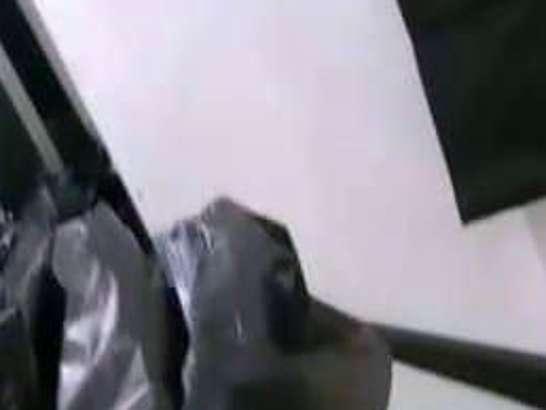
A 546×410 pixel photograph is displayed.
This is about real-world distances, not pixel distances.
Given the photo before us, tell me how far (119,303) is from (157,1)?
61.5 cm

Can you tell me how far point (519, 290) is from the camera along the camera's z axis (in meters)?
0.619

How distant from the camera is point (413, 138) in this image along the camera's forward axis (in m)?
0.616

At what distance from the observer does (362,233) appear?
72.5 cm

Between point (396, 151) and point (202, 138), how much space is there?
283 millimetres

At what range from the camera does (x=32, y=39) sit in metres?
1.438

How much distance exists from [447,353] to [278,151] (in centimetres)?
23.8

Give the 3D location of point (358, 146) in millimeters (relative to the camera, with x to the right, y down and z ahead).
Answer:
(78, -39, 664)

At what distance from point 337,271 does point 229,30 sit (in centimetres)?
23.2

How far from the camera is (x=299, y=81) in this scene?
0.674 meters

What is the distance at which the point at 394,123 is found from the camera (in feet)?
2.040

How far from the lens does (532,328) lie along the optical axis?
24.69 inches

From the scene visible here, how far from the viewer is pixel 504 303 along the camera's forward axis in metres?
0.638

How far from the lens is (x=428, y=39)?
48.5cm

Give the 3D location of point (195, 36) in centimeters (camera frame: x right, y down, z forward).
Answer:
(-8.4, -13.1, 74.9)

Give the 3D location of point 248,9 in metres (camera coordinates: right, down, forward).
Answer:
(-0.026, -0.137, 0.677)

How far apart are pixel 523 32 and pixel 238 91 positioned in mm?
349
